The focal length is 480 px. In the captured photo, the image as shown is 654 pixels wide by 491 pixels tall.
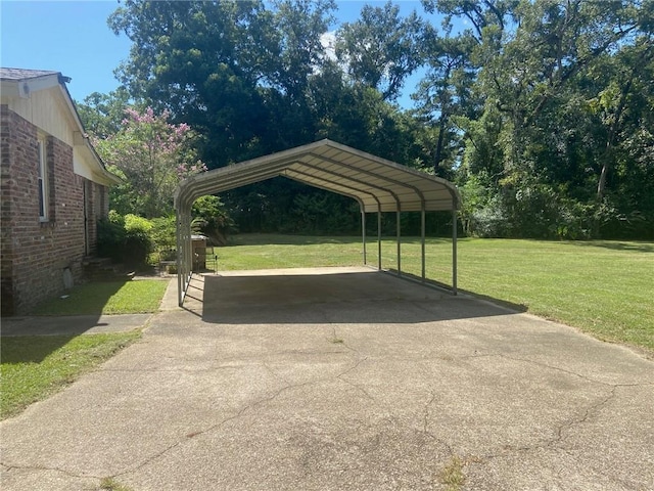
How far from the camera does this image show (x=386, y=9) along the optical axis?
42.5m

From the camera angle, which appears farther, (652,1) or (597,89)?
(597,89)

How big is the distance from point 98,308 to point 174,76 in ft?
91.6

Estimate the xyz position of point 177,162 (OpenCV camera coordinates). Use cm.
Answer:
(-712, -396, 2291)

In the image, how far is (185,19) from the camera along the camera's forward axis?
34812 mm

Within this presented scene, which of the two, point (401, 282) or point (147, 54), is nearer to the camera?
point (401, 282)

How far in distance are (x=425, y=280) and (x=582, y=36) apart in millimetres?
24172

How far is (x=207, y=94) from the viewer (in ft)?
107

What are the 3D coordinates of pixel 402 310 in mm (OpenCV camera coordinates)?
(1242, 1073, 7961)

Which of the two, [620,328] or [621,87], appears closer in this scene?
[620,328]

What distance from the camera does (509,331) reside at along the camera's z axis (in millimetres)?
6445

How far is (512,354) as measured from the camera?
5.34 metres

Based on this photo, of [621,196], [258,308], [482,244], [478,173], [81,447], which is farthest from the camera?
[478,173]

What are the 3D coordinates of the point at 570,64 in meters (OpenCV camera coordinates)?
(15.20, -11.25, 30.02)

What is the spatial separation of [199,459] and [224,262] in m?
13.6

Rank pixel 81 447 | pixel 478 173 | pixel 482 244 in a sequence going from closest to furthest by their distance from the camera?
pixel 81 447 → pixel 482 244 → pixel 478 173

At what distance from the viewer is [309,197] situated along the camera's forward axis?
111 ft

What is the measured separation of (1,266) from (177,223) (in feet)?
8.61

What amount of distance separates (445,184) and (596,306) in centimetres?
330

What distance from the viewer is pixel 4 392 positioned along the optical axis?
4.07 metres

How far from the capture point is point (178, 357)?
5.25 metres

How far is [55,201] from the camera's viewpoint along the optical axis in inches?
377

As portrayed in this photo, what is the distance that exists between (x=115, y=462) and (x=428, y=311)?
18.9 feet
